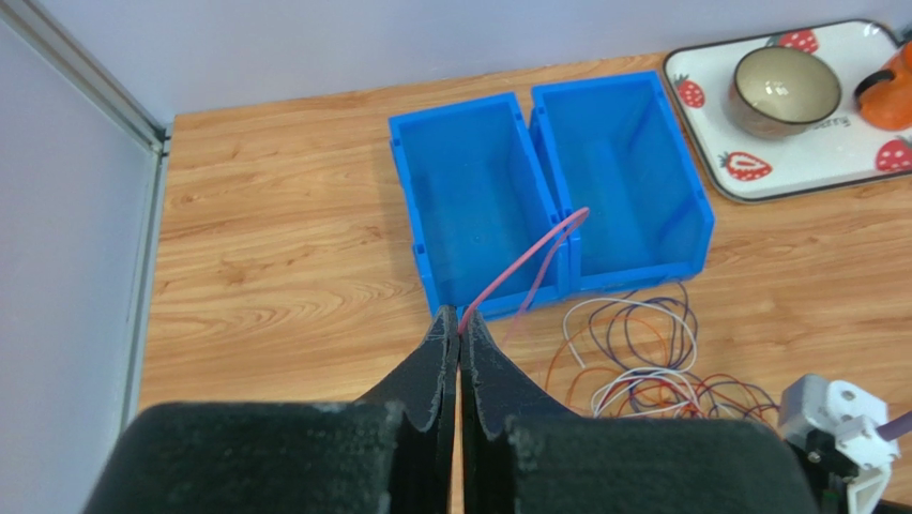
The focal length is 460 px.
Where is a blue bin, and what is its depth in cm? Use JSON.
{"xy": [619, 168], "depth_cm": 62.2}
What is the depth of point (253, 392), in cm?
52.9
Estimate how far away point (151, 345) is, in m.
0.554
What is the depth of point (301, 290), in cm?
57.4
